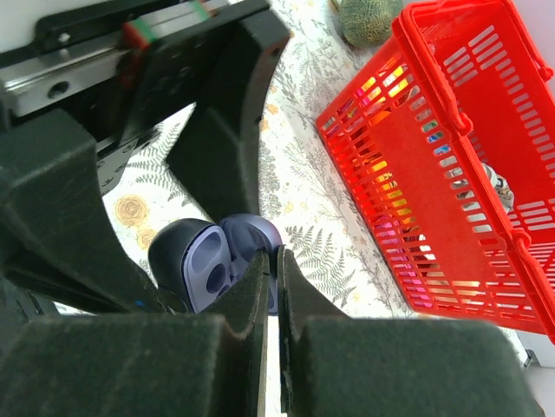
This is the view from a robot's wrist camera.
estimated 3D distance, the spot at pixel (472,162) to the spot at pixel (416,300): 28 cm.
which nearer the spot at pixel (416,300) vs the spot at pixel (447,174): The spot at pixel (447,174).
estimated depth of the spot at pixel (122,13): 9 cm.
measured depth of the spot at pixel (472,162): 38 cm.
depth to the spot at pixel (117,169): 15 cm.
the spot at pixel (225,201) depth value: 17 cm.
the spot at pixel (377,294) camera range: 57 cm.
